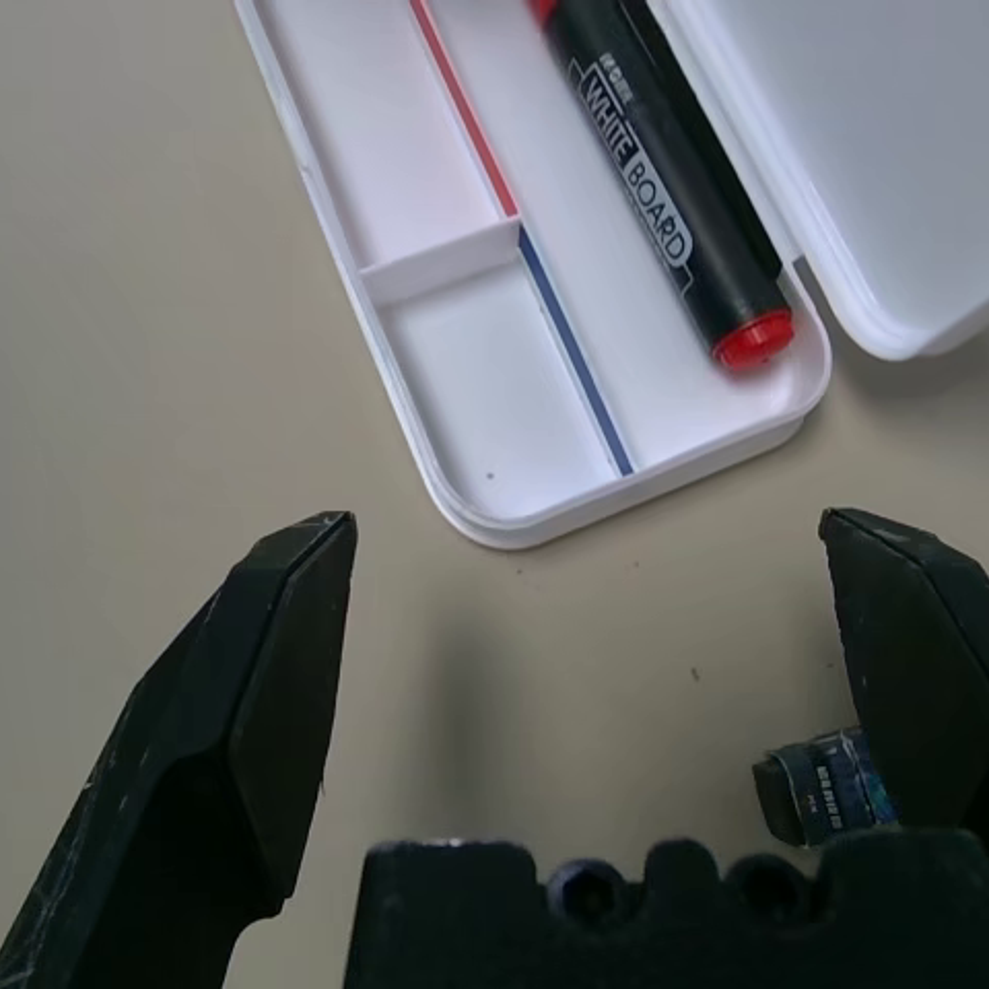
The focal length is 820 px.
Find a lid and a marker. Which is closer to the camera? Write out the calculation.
Lid: pixel (944, 153), depth: about 13.7 cm
Marker: pixel (738, 310), depth: about 16.4 cm
Depths: 13.7 < 16.4
Answer: lid
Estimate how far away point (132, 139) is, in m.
0.188
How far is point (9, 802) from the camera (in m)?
0.153
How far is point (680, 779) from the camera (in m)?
0.157
